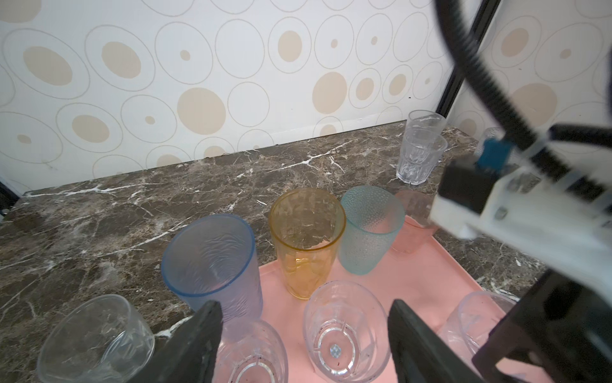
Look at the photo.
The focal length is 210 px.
[INFO] the frosted tumbler at <209, 262> side relative to gripper (left/right): left
[INFO] the pink tray at <424, 277> side relative to gripper (left/right): right
[INFO] end effector advance needed to reach the pink tray at <424, 277> (centimetres): 18
[INFO] the frosted tumbler at <209, 262> approach-axis distance ahead of gripper (centimetres): 12
